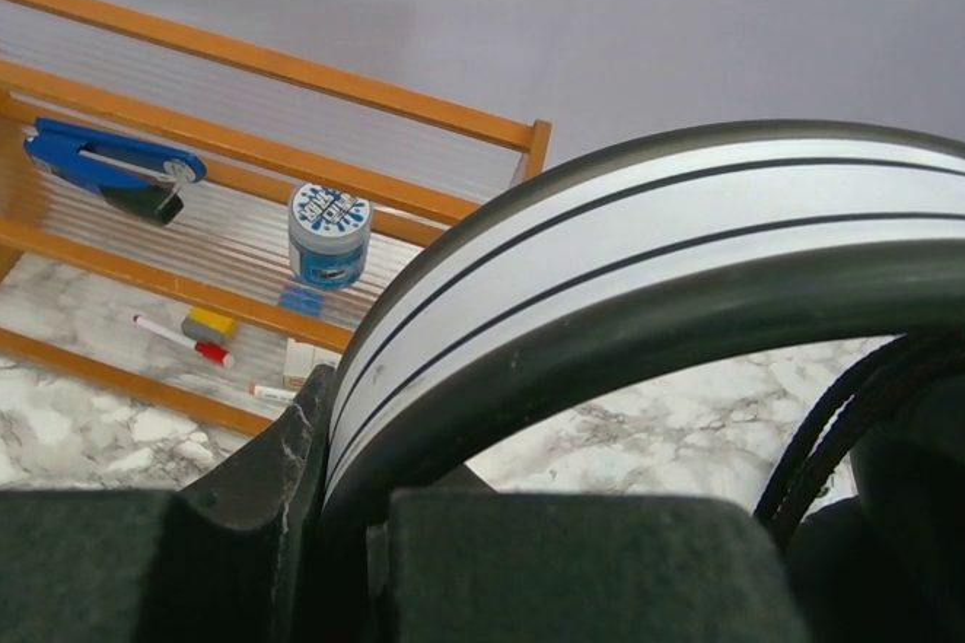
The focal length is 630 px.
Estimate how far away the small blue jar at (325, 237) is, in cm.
47.8
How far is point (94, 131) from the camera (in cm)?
53.9
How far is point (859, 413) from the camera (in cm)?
12.4
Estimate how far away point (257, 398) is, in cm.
61.2
